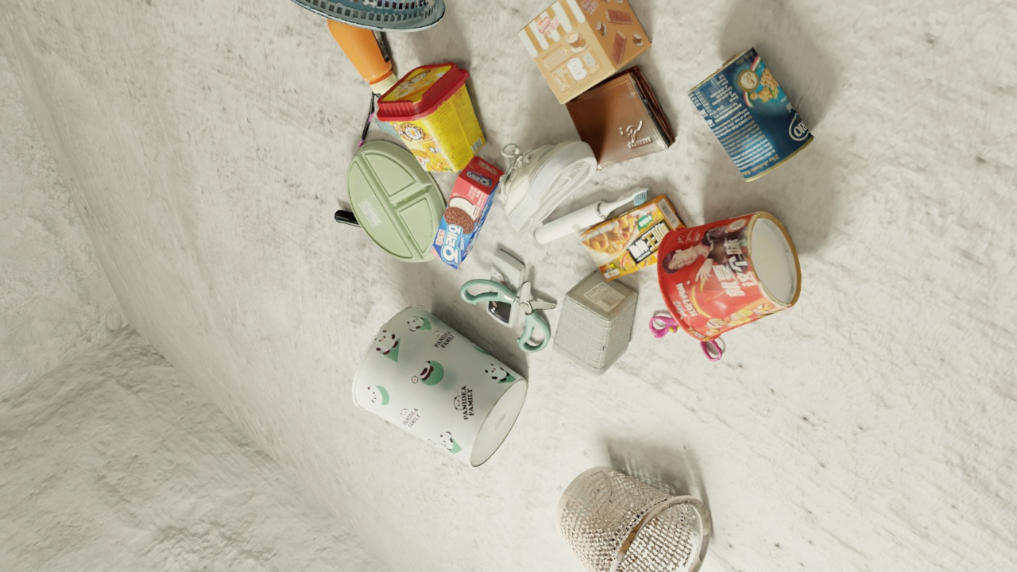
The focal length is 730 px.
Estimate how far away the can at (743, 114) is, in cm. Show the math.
Endpoints: (719, 68), (782, 163)
Real span ≈ 11.3 cm
Span in pixels = √((782 − 719)² + (163 − 68)²) = 114 px
Depth = focal length × real span / span in pixels = 730 × 11.3 / 114 = 72.4 cm
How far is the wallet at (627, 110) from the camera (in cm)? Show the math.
Endpoints: (612, 76), (651, 153)
Real span ≈ 10.3 cm
Span in pixels = √((651 − 612)² + (153 − 76)²) = 86 px
Depth = focal length × real span / span in pixels = 730 × 10.3 / 86 = 87.4 cm
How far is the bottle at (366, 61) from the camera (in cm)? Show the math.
Endpoints: (329, 19), (383, 93)
Real span ≈ 13.6 cm
Span in pixels = √((383 − 329)² + (93 − 19)²) = 92 px
Depth = focal length × real span / span in pixels = 730 × 13.6 / 92 = 107.9 cm
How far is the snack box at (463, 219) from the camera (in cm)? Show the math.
Endpoints: (485, 160), (444, 263)
Real span ≈ 17.1 cm
Span in pixels = √((485 − 444)² + (263 − 160)²) = 111 px
Depth = focal length × real span / span in pixels = 730 × 17.1 / 111 = 112.5 cm
